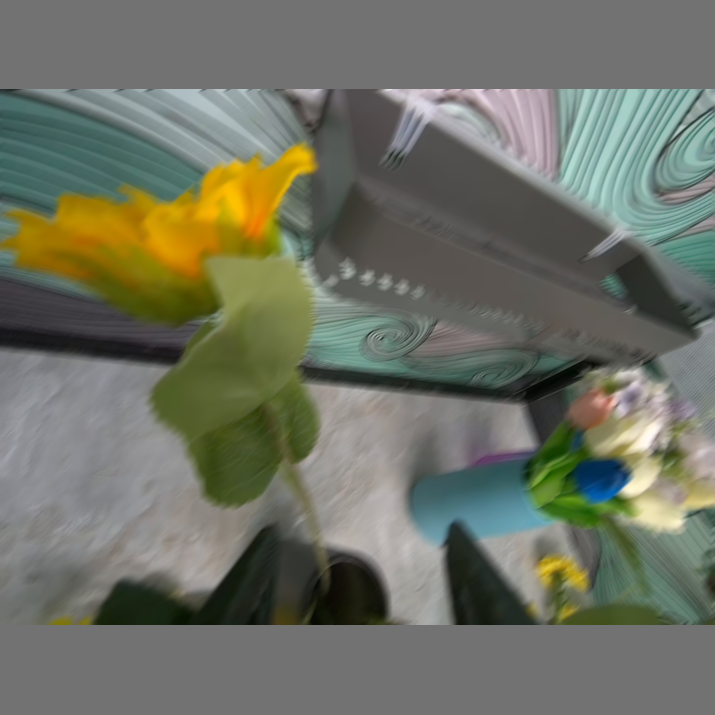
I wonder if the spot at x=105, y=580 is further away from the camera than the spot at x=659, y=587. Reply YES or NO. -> NO
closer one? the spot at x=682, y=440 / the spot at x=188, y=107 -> spot at x=188, y=107
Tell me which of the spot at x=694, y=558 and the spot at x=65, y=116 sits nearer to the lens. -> spot at x=65, y=116
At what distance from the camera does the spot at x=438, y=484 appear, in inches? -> 18.0
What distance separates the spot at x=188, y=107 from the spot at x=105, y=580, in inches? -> 17.1
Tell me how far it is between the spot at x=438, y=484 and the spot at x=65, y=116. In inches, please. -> 21.3
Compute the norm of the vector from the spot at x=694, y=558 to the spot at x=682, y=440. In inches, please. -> 12.7
